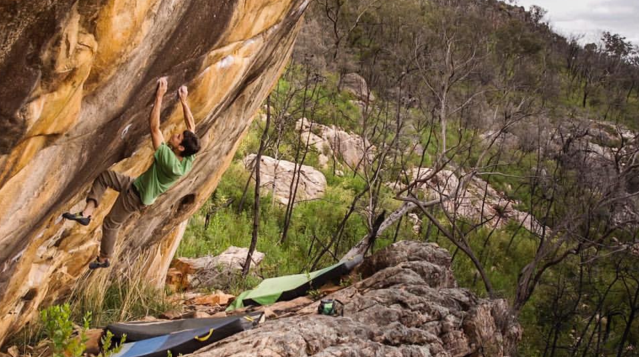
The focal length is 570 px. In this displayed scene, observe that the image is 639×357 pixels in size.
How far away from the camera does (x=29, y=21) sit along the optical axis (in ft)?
8.59

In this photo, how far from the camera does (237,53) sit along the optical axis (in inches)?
197

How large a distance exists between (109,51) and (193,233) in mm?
10376

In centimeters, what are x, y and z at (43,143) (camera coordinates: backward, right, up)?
(-326, -159, 20)

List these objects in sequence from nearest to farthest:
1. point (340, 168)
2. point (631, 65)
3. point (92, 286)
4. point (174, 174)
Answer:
point (174, 174) → point (92, 286) → point (340, 168) → point (631, 65)

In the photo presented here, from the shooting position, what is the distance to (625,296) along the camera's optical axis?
1755cm

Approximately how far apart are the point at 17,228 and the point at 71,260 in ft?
6.39

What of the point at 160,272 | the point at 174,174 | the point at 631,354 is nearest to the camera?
the point at 174,174

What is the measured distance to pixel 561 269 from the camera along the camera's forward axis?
18.2 metres

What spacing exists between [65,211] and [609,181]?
49.0 feet

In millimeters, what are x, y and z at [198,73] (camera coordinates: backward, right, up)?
(-4598, -971, 850)

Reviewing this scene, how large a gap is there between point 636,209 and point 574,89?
23.0 m

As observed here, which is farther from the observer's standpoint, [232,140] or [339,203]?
[339,203]

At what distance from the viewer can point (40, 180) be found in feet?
11.6

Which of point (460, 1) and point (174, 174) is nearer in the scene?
point (174, 174)

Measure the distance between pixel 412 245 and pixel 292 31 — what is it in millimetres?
3366

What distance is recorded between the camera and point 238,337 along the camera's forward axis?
15.2 feet

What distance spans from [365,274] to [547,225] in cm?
1474

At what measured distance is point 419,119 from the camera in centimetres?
2057

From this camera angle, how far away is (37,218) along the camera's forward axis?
381 cm

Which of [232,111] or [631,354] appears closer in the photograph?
[232,111]

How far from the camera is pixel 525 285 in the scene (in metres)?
10.6

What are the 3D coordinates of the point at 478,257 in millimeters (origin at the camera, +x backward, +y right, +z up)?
(-18596, 5143, -2547)
